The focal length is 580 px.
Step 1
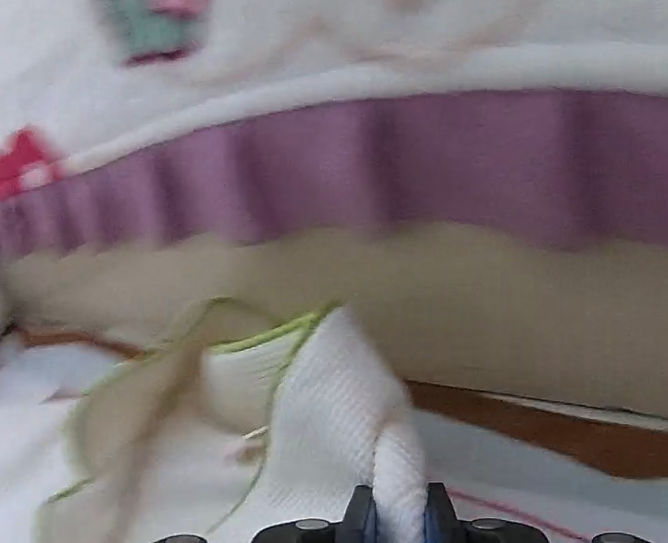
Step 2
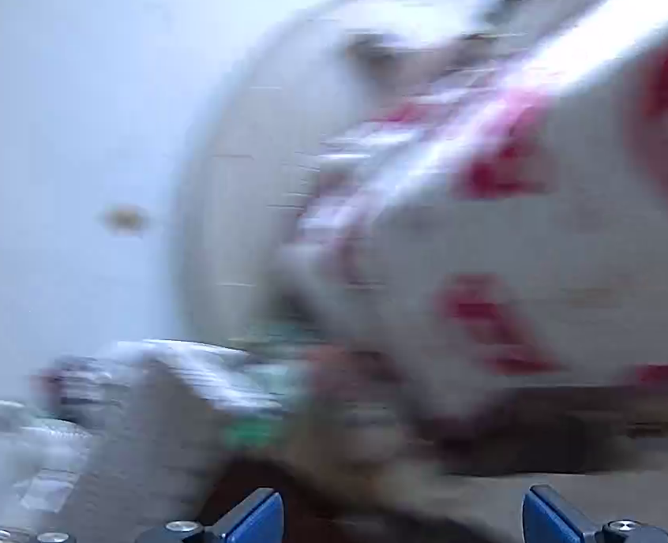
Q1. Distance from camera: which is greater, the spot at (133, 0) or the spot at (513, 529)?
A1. the spot at (133, 0)

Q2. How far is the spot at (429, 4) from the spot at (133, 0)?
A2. about 93.5 centimetres

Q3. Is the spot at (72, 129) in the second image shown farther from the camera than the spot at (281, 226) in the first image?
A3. yes

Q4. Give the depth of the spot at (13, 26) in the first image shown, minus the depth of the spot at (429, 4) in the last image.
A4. -146.4 centimetres

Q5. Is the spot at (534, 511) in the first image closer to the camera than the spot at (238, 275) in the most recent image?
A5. yes

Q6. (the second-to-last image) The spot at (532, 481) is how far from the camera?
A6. about 18.4 centimetres

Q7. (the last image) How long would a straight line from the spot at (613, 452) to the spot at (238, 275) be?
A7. about 109.0 centimetres

